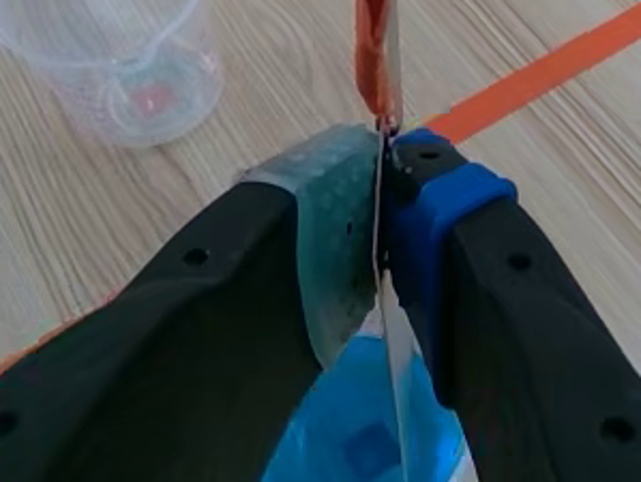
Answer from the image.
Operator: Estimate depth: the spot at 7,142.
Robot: 45.3 cm.
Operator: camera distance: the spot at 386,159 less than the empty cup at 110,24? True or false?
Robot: True.
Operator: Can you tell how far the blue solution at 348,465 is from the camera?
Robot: 35.0 cm.
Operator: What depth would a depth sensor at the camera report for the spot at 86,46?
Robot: 43.3 cm.
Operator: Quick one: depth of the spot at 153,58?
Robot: 37.0 cm.
